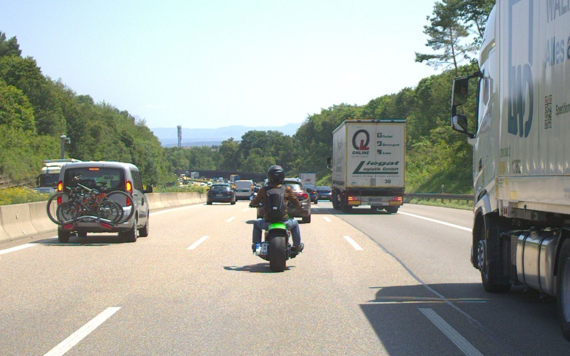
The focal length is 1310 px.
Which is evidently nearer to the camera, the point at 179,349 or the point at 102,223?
the point at 179,349

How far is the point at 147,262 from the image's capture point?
22.6m

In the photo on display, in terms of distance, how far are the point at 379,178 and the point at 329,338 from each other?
42706mm

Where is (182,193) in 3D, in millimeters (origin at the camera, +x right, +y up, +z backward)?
(-5809, -839, -73979)

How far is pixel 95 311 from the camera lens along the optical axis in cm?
1443

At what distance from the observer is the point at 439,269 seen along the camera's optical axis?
20859mm

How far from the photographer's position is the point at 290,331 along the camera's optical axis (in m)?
12.6

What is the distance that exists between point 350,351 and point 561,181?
109 inches

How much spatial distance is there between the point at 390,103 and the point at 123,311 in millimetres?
40759

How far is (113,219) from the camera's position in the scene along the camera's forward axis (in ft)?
91.3

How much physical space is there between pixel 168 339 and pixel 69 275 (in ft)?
25.7

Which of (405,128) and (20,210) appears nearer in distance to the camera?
(20,210)

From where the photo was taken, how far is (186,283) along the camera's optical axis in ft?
59.3

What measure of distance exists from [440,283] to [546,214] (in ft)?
16.6

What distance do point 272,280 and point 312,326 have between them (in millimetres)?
5710

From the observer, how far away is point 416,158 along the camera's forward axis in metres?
54.4

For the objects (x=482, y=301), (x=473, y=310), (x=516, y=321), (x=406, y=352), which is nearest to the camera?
(x=406, y=352)

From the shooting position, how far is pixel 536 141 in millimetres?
13679

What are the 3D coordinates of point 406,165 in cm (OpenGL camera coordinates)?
(507, 50, -5468)

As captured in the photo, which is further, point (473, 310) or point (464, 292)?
point (464, 292)

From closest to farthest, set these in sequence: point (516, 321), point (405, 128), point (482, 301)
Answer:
1. point (516, 321)
2. point (482, 301)
3. point (405, 128)

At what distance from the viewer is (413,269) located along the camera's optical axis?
820 inches

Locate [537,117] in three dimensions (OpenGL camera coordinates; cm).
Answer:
(264, 63, -1364)
